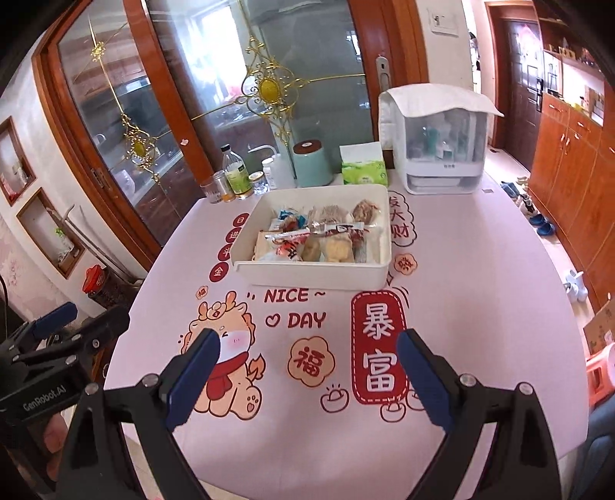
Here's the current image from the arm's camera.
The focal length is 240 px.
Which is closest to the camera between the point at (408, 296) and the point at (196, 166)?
The point at (408, 296)
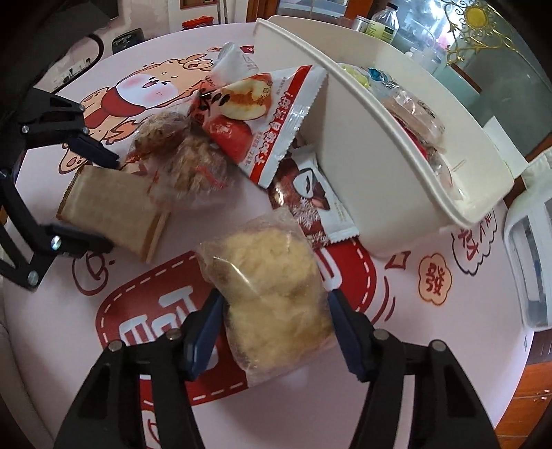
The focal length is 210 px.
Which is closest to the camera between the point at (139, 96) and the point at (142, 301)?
The point at (142, 301)
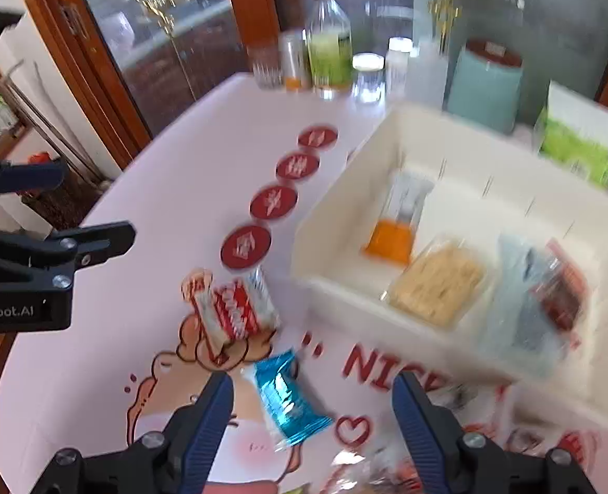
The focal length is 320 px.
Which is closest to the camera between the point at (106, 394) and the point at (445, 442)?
The point at (445, 442)
